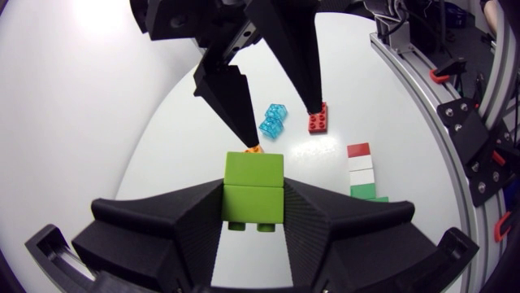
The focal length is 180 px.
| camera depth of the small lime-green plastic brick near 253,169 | 4 in. |
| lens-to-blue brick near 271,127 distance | 13 in. |
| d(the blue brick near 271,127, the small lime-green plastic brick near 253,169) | 9 in. |
